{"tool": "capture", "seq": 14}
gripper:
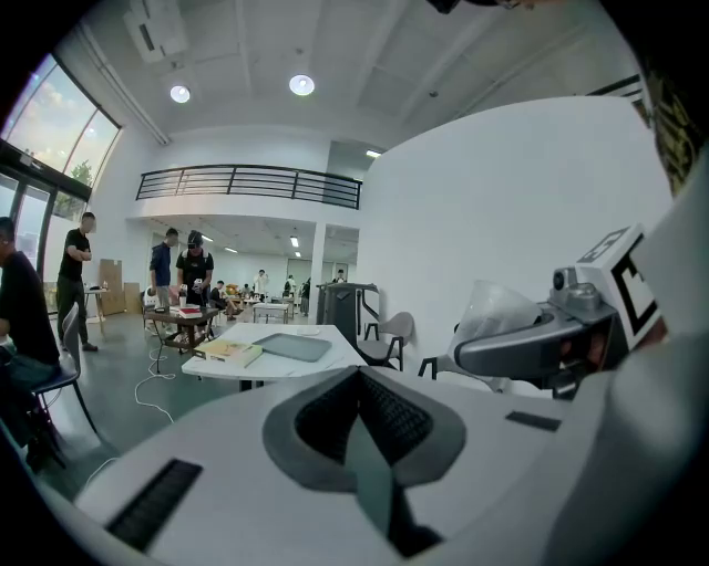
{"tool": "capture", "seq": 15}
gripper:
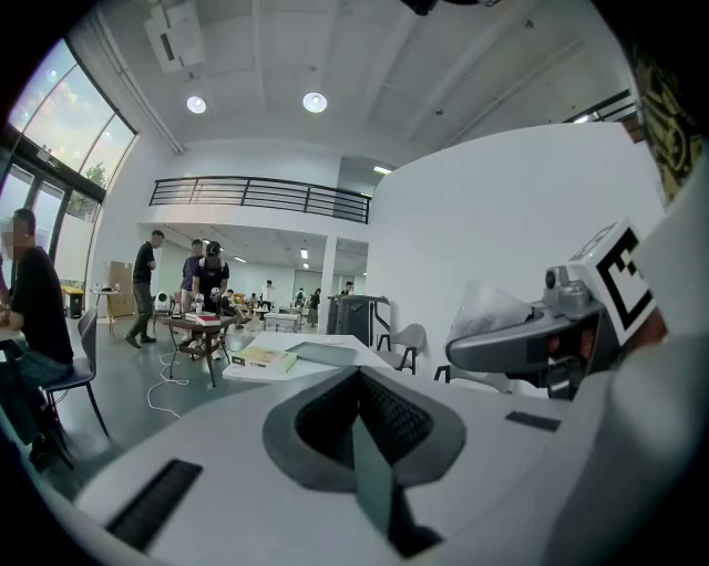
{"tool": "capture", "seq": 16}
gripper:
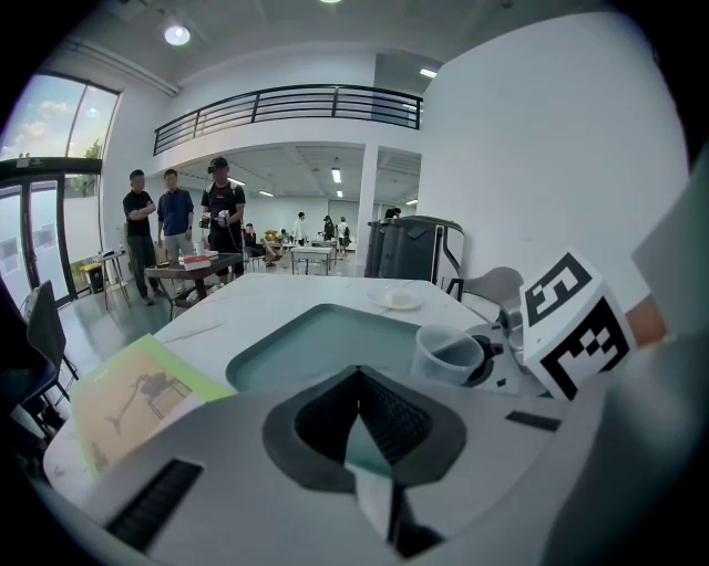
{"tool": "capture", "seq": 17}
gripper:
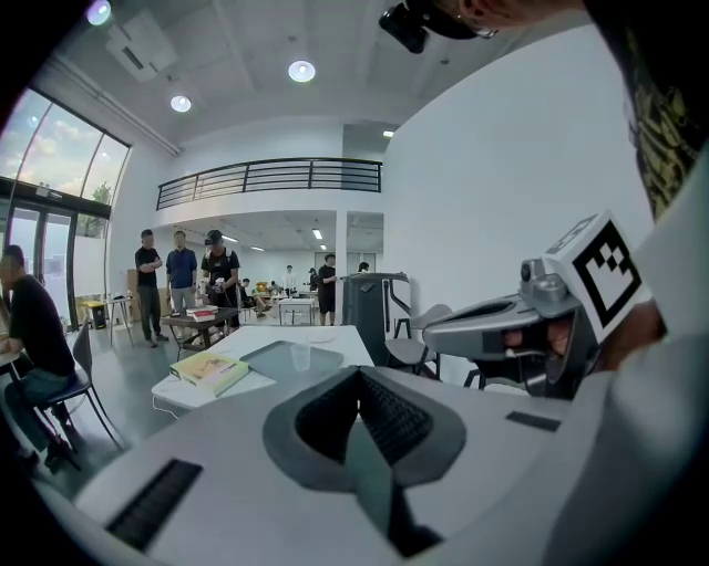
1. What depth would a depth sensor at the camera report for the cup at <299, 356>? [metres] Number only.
0.49
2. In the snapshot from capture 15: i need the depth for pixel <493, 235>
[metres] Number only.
1.11
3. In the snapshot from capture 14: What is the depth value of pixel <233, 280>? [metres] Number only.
5.78
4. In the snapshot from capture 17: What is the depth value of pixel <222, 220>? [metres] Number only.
3.36
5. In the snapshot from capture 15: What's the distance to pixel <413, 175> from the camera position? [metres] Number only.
2.22
